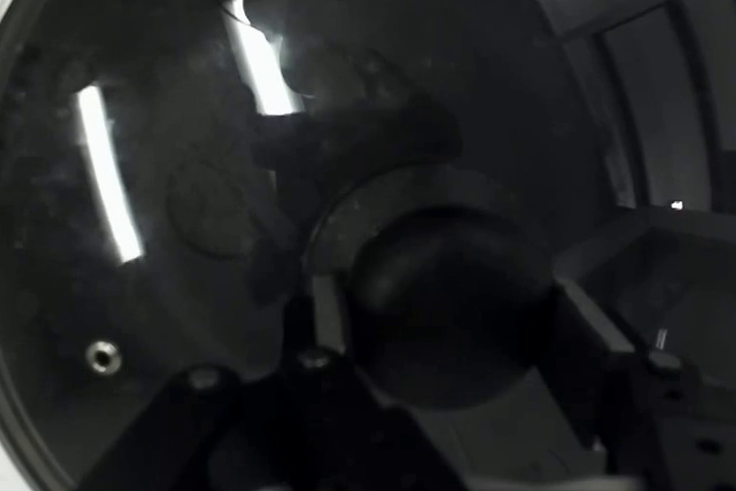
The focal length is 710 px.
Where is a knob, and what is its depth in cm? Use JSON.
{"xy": [454, 309], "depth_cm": 15.5}
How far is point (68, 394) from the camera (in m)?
0.22
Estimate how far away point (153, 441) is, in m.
0.10
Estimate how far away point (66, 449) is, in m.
0.21
